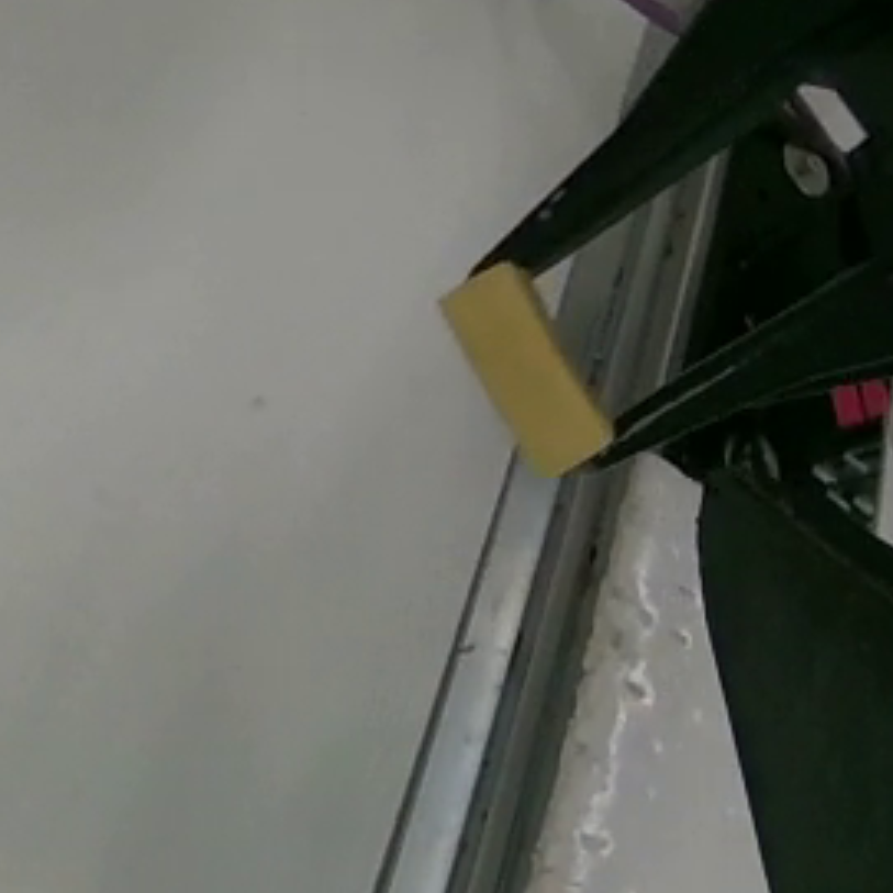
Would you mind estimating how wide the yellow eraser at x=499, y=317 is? 12 mm
